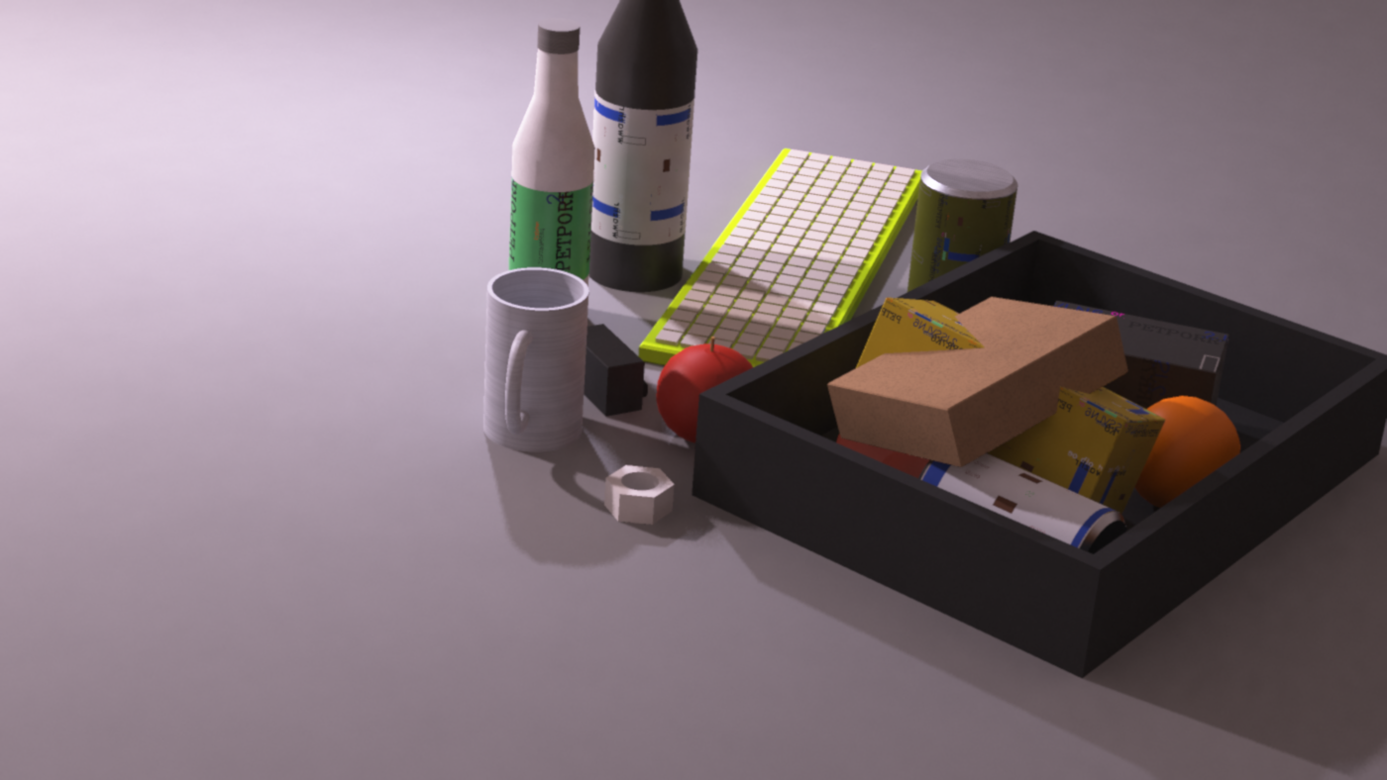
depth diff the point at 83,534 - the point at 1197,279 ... -0.5m
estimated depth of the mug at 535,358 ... 1.6m
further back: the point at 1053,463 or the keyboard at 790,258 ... the keyboard at 790,258
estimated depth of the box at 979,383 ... 1.5m
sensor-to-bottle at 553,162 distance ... 1.7m
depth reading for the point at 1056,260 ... 1.8m
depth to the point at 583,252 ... 1.7m
